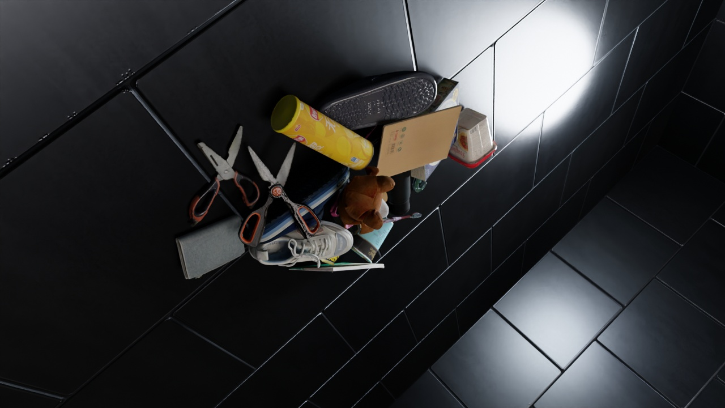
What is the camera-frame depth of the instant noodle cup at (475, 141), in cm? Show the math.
Opposite edges: (483, 114), (468, 167)
Real size across the line of sight ~ 15.0 cm
Size in the image = sqrt((483 - 468)**2 + (167 - 114)**2) = 55 px
Focal length ~ 520 px
Distance = focal length * real size / size in the image = 520 * 15.0 / 55 = 141.8 cm
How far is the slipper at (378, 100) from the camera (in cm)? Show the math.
Opposite edges: (320, 111), (437, 83)
Real size across the line of sight ~ 24.4 cm
Size in the image = sqrt((437 - 320)**2 + (111 - 83)**2) = 120 px
Distance = focal length * real size / size in the image = 520 * 24.4 / 120 = 105.7 cm
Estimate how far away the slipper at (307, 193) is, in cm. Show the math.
Opposite edges: (329, 160), (266, 242)
Real size across the line of sight ~ 21.8 cm
Size in the image = sqrt((329 - 266)**2 + (242 - 160)**2) = 103 px
Distance = focal length * real size / size in the image = 520 * 21.8 / 103 = 110.1 cm
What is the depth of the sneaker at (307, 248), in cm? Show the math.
Opposite edges: (255, 259), (350, 233)
Real size across the line of sight ~ 21.6 cm
Size in the image = sqrt((350 - 255)**2 + (259 - 233)**2) = 98 px
Distance = focal length * real size / size in the image = 520 * 21.6 / 98 = 114.6 cm
